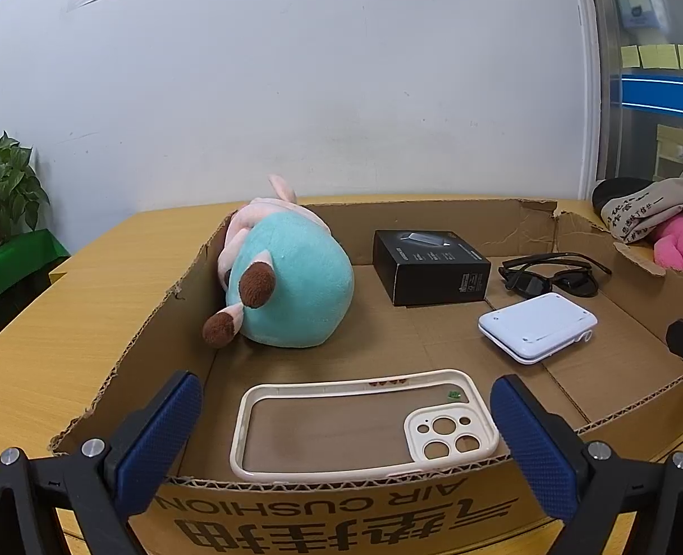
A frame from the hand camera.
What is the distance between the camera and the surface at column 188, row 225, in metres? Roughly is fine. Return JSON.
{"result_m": 0.63}
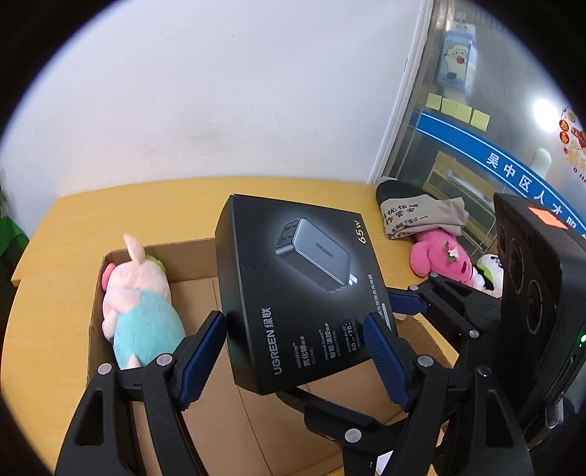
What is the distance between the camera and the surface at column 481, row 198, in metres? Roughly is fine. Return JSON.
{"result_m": 0.62}
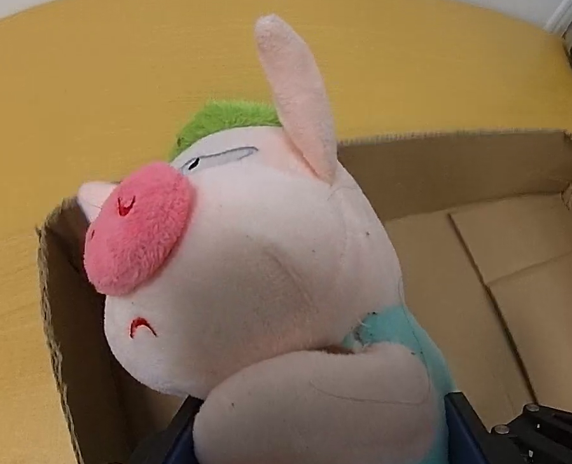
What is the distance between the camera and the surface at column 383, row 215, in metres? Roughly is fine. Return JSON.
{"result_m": 0.26}
